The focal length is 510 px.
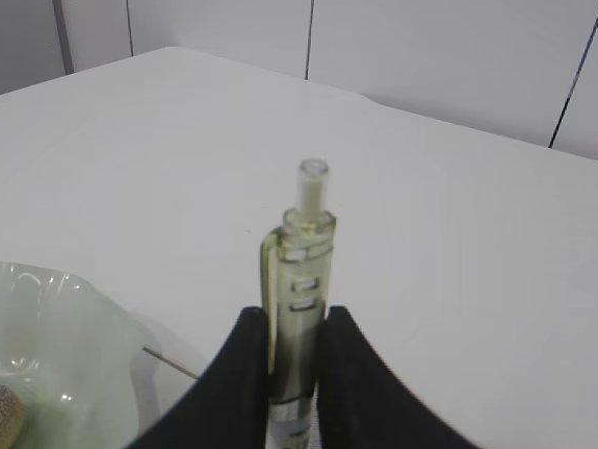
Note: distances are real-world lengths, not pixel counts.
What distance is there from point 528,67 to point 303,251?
0.73 metres

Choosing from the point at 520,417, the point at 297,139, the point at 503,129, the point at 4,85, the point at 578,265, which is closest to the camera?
the point at 520,417

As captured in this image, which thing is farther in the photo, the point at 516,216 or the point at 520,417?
the point at 516,216

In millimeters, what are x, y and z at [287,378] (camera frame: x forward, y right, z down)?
(112, -2, 34)

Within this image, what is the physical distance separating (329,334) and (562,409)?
32.2 cm

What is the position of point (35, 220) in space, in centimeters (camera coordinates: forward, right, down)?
(49.5, -25.3, -0.4)

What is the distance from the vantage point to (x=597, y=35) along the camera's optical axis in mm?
654

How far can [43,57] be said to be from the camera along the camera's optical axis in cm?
110.9

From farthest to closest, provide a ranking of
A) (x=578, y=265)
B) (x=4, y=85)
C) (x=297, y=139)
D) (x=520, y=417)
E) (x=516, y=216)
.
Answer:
(x=4, y=85) → (x=297, y=139) → (x=516, y=216) → (x=578, y=265) → (x=520, y=417)

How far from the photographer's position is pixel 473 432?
334mm

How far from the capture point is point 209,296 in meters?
0.42

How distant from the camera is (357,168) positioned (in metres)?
0.63

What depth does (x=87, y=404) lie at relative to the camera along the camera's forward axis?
31.4 centimetres

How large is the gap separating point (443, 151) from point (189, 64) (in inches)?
19.58

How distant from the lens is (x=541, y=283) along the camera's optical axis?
46.6 cm

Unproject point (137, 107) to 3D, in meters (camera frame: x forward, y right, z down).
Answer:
(0.745, -0.236, -0.170)

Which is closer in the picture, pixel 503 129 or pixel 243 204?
pixel 243 204

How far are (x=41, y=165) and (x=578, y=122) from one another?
0.70 m

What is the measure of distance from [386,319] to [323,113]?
0.44 meters

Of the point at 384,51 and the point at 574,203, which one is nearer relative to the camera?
the point at 574,203

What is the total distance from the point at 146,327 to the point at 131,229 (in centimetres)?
13.4

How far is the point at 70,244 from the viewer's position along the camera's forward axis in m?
0.47

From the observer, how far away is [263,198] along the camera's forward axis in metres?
0.56
